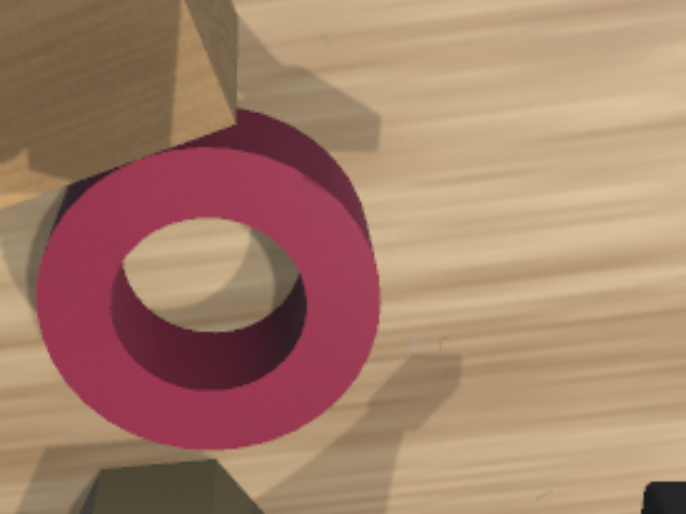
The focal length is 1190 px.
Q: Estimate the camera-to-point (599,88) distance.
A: It's roughly 201 mm from the lens.
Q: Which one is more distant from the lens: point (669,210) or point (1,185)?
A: Point (669,210) lies farther out.
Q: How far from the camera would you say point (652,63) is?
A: Roughly 200 mm.
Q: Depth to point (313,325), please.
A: It's about 196 mm away.
